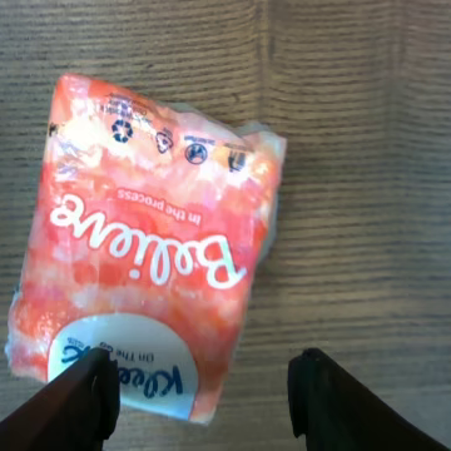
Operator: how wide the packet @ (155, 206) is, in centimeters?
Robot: 5.1 centimeters
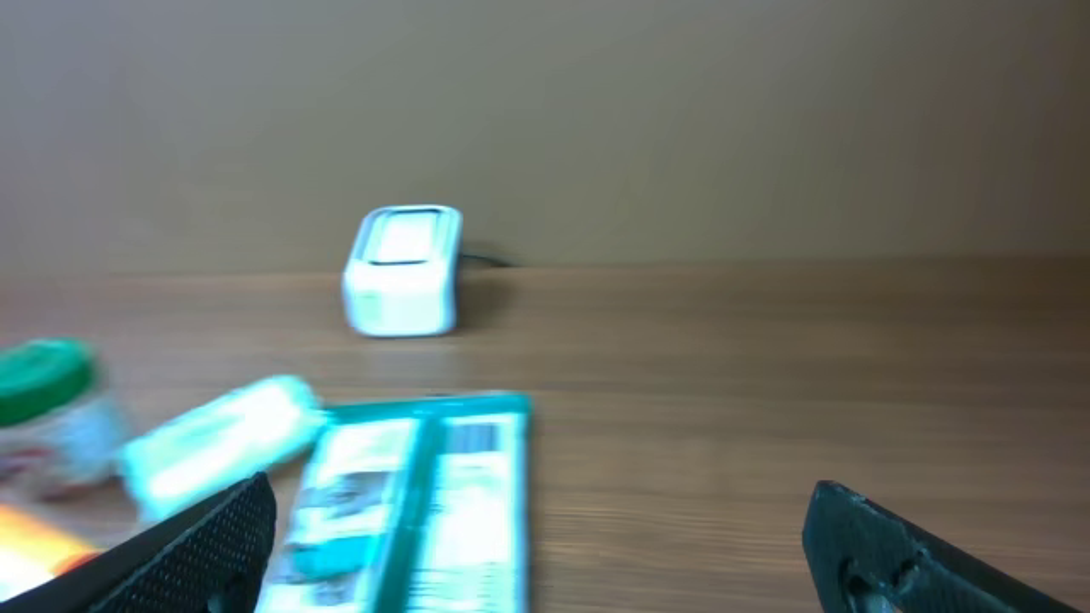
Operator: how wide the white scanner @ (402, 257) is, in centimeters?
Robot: 10.1 centimeters
